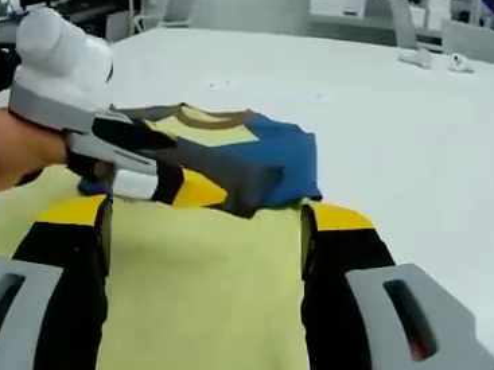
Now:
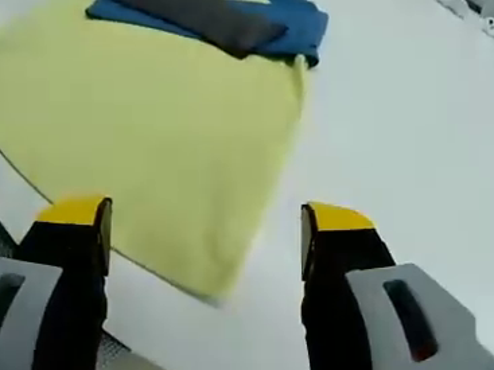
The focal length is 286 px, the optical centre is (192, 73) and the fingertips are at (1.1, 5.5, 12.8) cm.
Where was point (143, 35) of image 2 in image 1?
[143, 212]
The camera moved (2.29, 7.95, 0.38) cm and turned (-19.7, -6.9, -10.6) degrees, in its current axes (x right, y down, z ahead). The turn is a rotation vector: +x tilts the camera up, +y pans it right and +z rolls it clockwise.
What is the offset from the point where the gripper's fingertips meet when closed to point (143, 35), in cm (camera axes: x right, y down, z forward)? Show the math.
In image 1: (143, 212)
Lens distortion: too large to triangulate
Estimated depth ≈ 31.0 cm
Right of the camera = (x − centre x) × depth ÷ focal length = (143 − 192) × 31.0 ÷ 286 = -5.3 cm
Down from the camera = (y − centre y) × depth ÷ focal length = (35 − 73) × 31.0 ÷ 286 = -4.1 cm
Offset = (right, down, depth) − fingertips = (-5.3, -4.1, 31.0) − (1.1, 5.5, 12.8) = (-6.4, -9.6, 18.2) cm
Between the fingers? no
